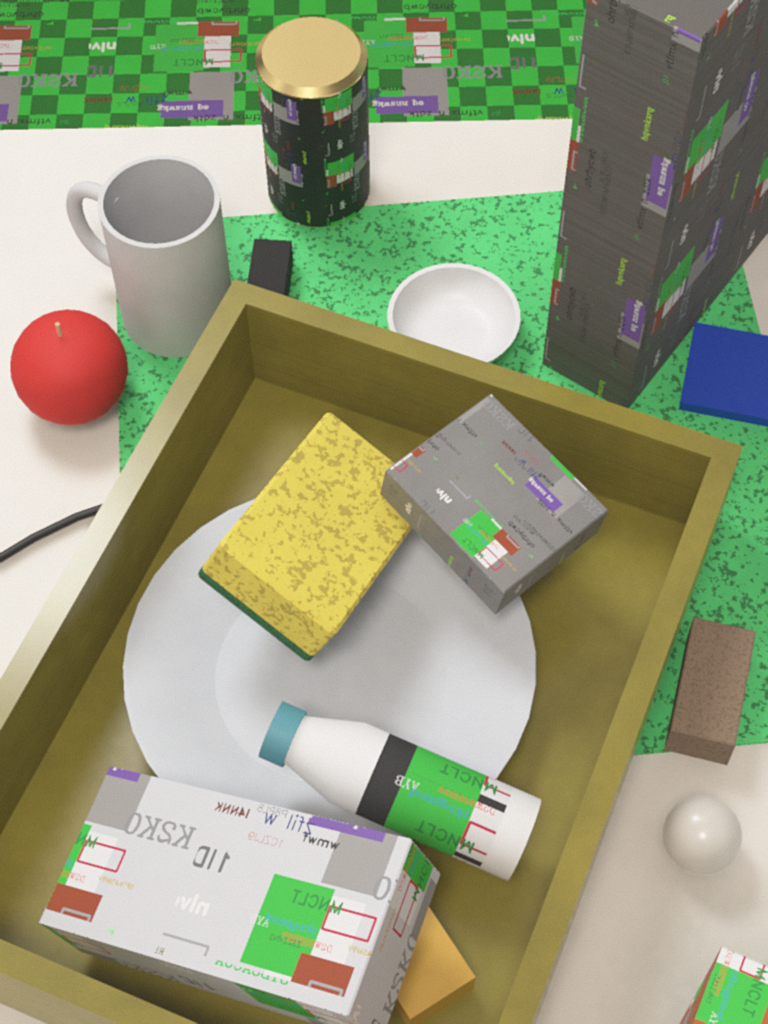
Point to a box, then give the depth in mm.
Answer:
[244,899], 771 mm

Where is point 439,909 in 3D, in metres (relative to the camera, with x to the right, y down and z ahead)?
(0.028, 0.199, 0.852)

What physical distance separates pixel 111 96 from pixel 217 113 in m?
0.13

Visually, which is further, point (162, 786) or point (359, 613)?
point (359, 613)

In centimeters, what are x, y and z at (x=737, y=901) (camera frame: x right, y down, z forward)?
(17.8, 19.7, 85.9)

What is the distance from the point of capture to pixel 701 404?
1.00 meters

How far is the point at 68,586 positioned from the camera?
867mm

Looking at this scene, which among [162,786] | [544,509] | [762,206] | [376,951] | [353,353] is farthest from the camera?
[762,206]

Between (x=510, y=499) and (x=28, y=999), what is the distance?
340 mm

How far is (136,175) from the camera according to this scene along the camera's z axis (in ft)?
3.24

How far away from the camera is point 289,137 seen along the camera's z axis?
1016mm

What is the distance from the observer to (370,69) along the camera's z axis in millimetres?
2091

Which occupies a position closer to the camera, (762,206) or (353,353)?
(353,353)

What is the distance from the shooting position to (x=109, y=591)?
907 mm

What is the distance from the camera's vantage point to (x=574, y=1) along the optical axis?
215.0 cm

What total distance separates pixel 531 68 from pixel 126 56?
50.0 cm

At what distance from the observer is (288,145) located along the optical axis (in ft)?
3.35

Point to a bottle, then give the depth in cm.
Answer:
(405,788), 81.4 cm

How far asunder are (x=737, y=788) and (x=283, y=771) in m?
0.24
